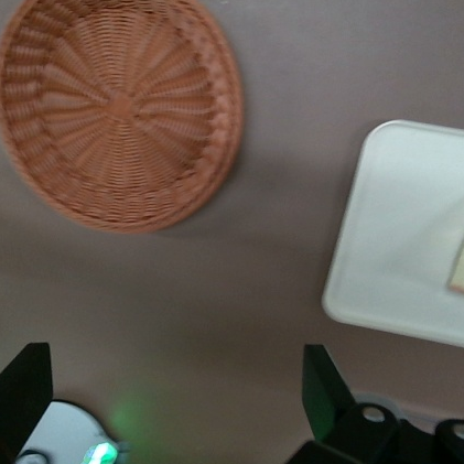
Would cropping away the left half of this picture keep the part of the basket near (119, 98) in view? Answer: No.
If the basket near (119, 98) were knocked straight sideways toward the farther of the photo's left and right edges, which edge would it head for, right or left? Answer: Right.
